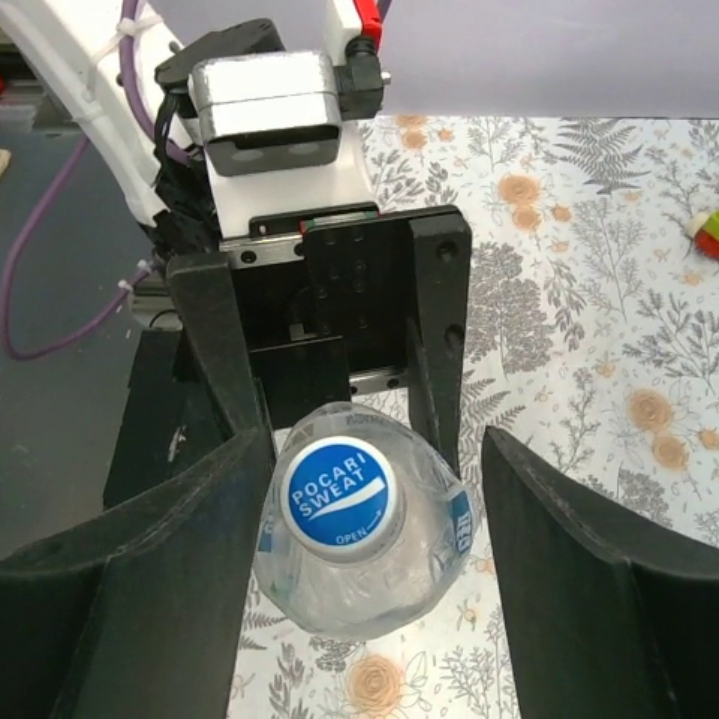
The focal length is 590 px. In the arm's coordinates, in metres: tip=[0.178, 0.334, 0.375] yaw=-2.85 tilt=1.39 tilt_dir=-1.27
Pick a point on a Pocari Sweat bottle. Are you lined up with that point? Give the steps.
Pocari Sweat bottle: pixel (367, 532)
Going straight down, the gripper lands at: (374, 441)
Gap right in the picture ≈ -0.002 m
Gap up in the picture ≈ -0.023 m
Picture right, in the arm's axes = (cos(yaw), sin(yaw)) = (cos(-2.85), sin(-2.85)) = (-0.958, -0.287)
Picture up, in the arm's axes = (-sin(yaw), cos(yaw)) = (0.287, -0.958)
Move = gap right × picture right + gap up × picture up = -0.002 × (-0.958, -0.287) + (-0.023) × (0.287, -0.958) = (-0.005, 0.023) m
New position = tip + move = (0.178, 0.334) + (-0.005, 0.023) = (0.173, 0.357) m
Distance to move = √((-0.005)² + 0.023²) = 0.024 m
Lined up (within 0.02 m)? 0.024 ≥ 0.02, so no
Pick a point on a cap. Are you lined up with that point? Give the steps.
Cap: pixel (340, 498)
Going straight down, the gripper lands at: (374, 441)
Gap right in the picture ≈ -0.007 m
Gap up in the picture ≈ -0.014 m
Picture right, in the arm's axes = (cos(yaw), sin(yaw)) = (cos(-2.85), sin(-2.85)) = (-0.958, -0.287)
Picture up, in the arm's axes = (-sin(yaw), cos(yaw)) = (0.287, -0.958)
Move = gap right × picture right + gap up × picture up = -0.007 × (-0.958, -0.287) + (-0.014) × (0.287, -0.958) = (0.003, 0.015) m
New position = tip + move = (0.178, 0.334) + (0.003, 0.015) = (0.181, 0.349) m
Distance to move = √(0.003² + 0.015²) = 0.015 m
Lined up (within 0.02 m)? 0.015 < 0.02, so yes
